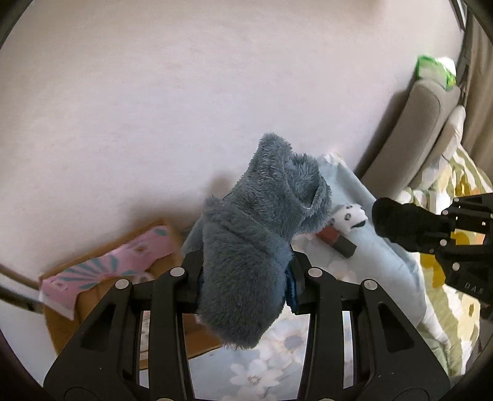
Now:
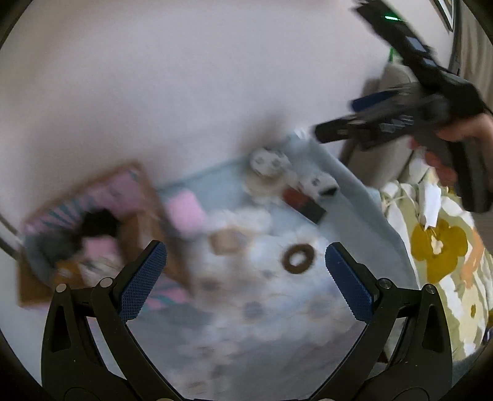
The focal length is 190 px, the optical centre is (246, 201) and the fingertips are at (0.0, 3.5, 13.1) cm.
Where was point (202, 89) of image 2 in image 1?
[237, 131]
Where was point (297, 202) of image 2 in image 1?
[331, 239]
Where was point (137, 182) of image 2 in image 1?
[164, 235]
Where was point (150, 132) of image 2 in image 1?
[177, 185]
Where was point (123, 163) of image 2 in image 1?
[146, 222]
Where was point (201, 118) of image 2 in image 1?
[234, 161]
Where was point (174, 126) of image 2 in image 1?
[202, 175]
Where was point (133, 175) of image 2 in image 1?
[159, 230]
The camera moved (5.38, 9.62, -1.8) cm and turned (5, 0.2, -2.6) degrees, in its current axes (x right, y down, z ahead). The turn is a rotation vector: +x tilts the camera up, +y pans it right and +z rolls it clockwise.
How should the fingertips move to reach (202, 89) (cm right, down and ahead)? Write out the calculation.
Match in image 1: (237, 131)
Lens distortion: too large to triangulate
Depth by eye: about 23.7 cm
Right of the camera: about -6.4 cm
Down from the camera: about -16.3 cm
Offset = (right, down, depth) - fingertips = (-6.4, -16.3, 23.7) - (0.0, 3.5, 13.1) = (-6.4, -19.8, 10.6) cm
Is that point where the fingertips would close? no
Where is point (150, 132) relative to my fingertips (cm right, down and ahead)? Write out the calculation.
Match in image 1: (177, 185)
Lens distortion: too large to triangulate
Depth by eye: about 23.7 cm
Right of the camera: about -13.8 cm
Down from the camera: about -10.0 cm
Offset = (right, down, depth) - fingertips = (-13.8, -10.0, 23.7) - (0.0, 3.5, 13.1) = (-13.8, -13.5, 10.6) cm
Is that point where the fingertips would close? no
